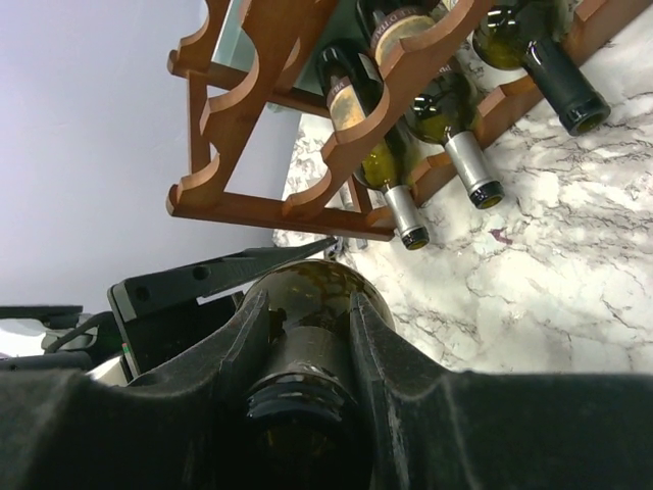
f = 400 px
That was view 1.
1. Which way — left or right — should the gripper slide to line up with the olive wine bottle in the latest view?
Right
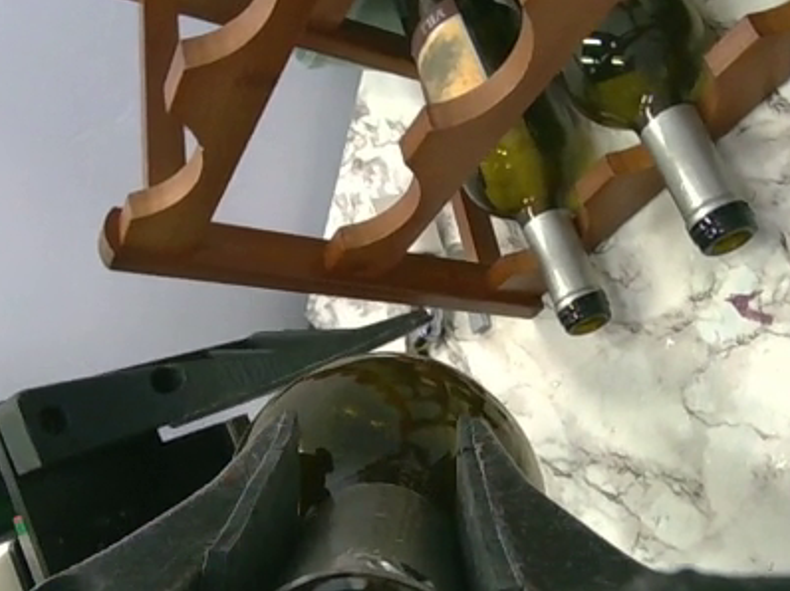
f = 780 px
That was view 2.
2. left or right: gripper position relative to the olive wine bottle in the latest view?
Left
